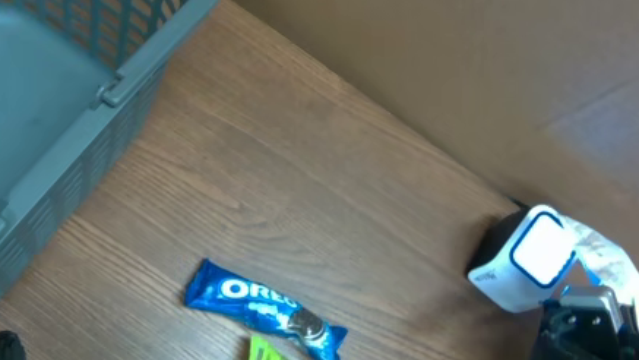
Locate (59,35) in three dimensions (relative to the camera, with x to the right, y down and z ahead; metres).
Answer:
(-0.308, -0.171, 0.535)

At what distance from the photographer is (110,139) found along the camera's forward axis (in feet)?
1.265

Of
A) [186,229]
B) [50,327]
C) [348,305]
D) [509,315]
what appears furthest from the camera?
[509,315]

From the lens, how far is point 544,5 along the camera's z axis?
0.511m

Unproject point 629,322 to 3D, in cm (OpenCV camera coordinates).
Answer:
(31.1, 14.4, 50.6)

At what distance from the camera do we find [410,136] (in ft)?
2.362

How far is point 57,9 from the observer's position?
0.503 meters

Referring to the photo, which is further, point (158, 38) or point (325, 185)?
point (325, 185)

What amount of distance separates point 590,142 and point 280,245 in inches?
15.74

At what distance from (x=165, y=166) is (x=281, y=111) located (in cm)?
17.6

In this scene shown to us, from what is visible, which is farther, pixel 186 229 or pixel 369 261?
pixel 369 261

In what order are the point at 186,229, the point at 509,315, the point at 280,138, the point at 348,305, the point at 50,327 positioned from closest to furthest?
the point at 50,327
the point at 186,229
the point at 348,305
the point at 280,138
the point at 509,315

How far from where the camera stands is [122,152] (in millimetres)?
527

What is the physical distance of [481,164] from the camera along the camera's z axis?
733 mm

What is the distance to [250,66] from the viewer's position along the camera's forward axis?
0.653 meters

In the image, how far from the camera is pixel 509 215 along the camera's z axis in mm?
697

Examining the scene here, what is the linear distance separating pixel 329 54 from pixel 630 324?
1.576 feet

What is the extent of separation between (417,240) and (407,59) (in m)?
0.243

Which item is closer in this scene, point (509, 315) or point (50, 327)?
point (50, 327)

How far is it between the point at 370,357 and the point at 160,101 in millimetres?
410

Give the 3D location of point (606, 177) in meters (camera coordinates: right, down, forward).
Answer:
(0.364, -0.002, 0.644)

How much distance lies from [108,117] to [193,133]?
0.311 meters

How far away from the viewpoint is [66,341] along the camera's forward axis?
0.457m
